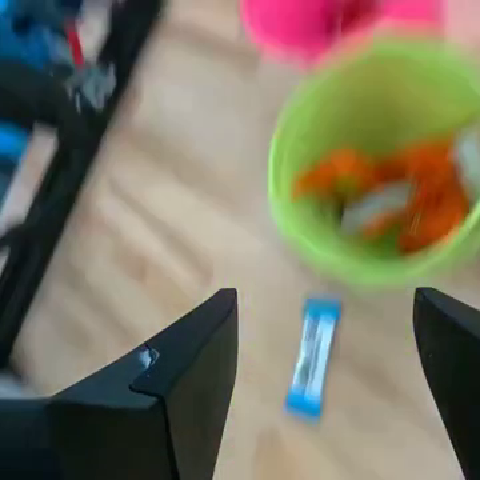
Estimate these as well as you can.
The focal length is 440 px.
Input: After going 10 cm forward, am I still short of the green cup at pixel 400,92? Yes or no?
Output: yes
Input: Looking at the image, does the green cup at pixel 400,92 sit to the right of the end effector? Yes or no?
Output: yes
